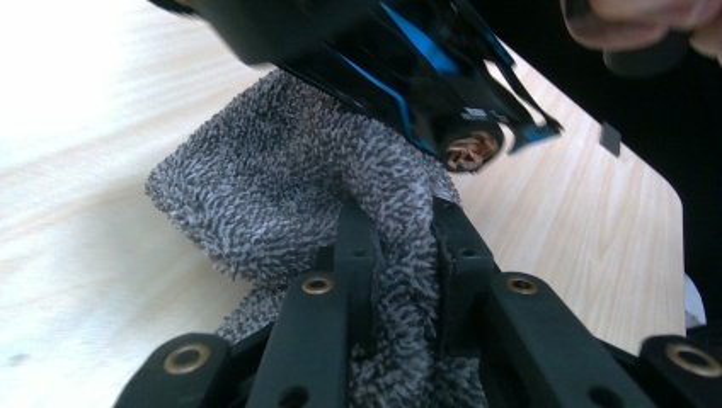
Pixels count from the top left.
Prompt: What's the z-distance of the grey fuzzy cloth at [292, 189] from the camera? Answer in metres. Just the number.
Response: 0.096

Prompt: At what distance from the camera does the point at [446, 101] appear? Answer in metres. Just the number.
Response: 0.101

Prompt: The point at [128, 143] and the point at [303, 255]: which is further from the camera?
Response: point at [128, 143]

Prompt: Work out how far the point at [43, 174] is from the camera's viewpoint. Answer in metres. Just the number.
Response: 0.130

